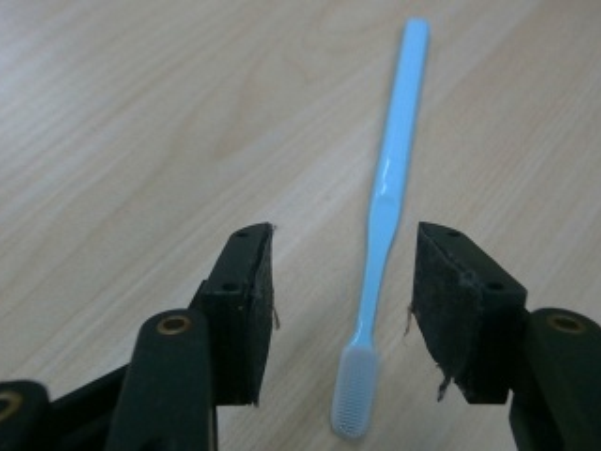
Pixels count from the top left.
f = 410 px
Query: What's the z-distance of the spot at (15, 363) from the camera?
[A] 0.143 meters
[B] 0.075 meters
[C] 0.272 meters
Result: A
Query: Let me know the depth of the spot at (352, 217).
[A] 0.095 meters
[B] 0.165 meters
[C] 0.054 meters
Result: B
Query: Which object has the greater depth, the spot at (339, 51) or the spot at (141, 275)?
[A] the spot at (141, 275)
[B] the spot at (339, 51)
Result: B
